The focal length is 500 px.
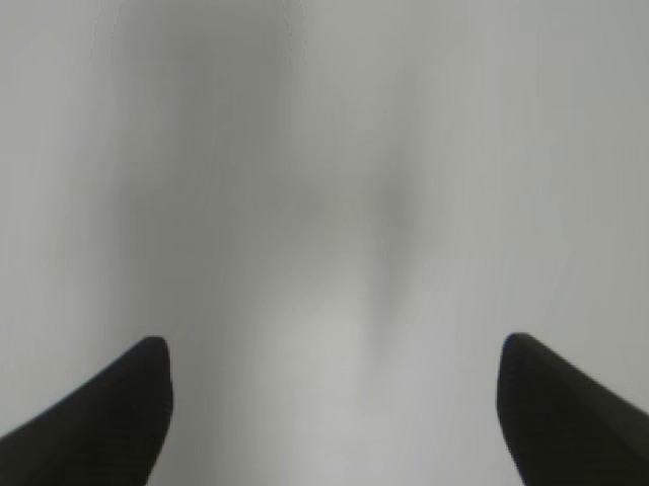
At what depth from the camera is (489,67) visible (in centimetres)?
23.1

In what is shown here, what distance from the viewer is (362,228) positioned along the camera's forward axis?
231 mm

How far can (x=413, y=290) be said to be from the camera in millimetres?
233

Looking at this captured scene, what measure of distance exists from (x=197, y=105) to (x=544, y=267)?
0.177m

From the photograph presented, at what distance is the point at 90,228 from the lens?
224mm

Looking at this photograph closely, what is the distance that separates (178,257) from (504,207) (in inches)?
5.99

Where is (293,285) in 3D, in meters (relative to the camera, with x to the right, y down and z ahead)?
(-0.014, 0.027, 0.230)

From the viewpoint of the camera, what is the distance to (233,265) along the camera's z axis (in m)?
0.229

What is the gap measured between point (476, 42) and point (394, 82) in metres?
0.041

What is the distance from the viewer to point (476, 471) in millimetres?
239

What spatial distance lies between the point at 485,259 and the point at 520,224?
0.023 meters

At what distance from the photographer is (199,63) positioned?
0.224 m

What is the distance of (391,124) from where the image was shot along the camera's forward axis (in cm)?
22.9

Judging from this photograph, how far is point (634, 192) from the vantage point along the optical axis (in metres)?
0.237

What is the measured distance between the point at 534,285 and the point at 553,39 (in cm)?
11.4

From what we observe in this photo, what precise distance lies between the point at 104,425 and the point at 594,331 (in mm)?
227

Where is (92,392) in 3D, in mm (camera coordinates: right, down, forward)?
(-41, 29, 89)

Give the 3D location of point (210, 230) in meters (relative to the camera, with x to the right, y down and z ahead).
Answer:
(-0.052, 0.002, 0.227)
